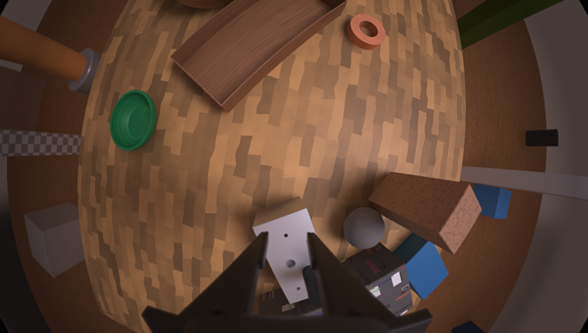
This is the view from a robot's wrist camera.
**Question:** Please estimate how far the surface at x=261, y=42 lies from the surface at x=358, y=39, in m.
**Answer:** 0.145 metres

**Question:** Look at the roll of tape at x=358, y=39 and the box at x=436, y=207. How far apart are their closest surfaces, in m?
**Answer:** 0.193 metres

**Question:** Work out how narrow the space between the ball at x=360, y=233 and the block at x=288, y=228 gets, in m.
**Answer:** 0.037 metres

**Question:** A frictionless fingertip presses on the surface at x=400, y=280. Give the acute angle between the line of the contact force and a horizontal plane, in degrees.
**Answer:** 90 degrees

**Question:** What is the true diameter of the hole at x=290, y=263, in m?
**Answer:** 0.011 metres

